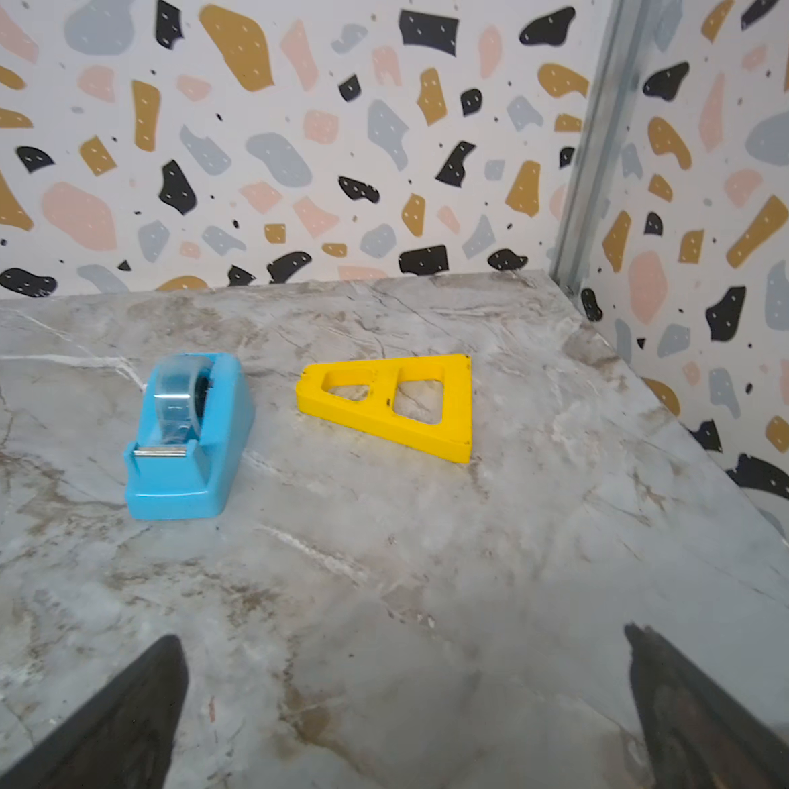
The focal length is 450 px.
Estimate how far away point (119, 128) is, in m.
0.384
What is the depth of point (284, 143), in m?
0.410
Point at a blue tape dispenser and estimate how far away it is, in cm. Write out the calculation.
Location: (198, 406)
Endpoints: (161, 519), (216, 353)
Size in the image = sqrt((216 - 161)**2 + (519 - 353)**2) = 175 px
Physical size ~ 9.9 cm
Distance = focal length * physical size / size in the image = 450 * 9.9 / 175 = 25.5 cm
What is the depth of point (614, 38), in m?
0.405
